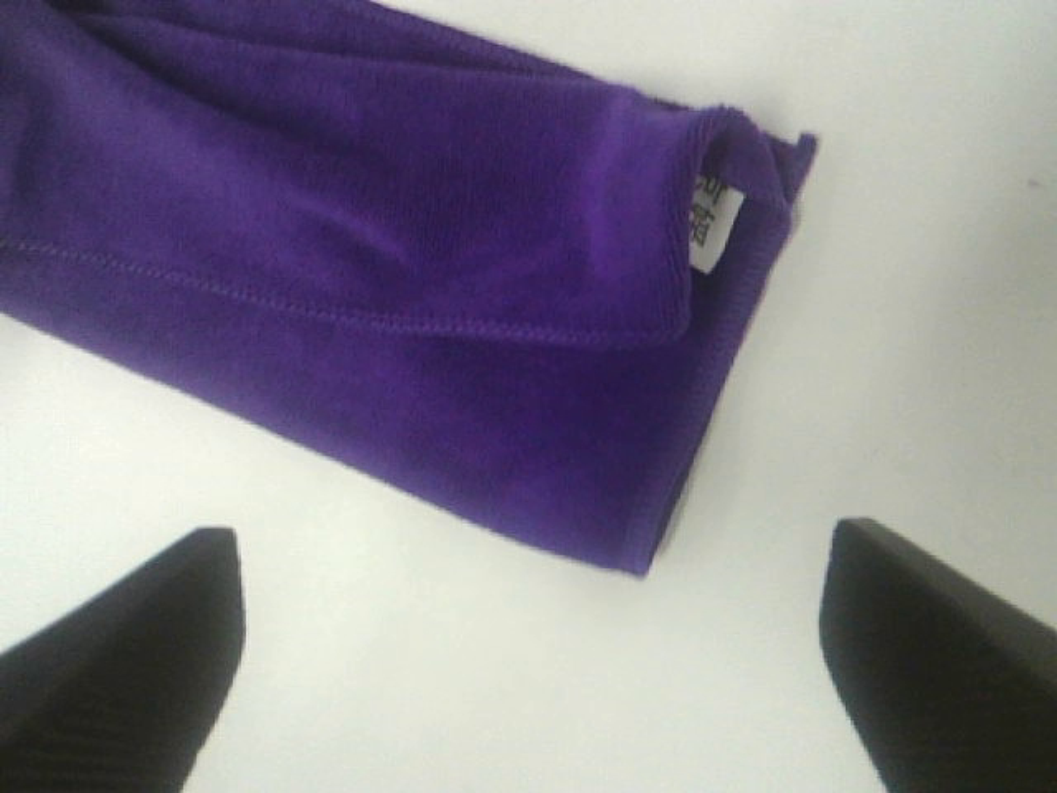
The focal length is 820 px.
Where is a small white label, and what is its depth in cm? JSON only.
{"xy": [714, 223], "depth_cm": 21.7}
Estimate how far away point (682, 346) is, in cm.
22.1
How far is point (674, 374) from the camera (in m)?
0.222
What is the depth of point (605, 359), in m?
0.223
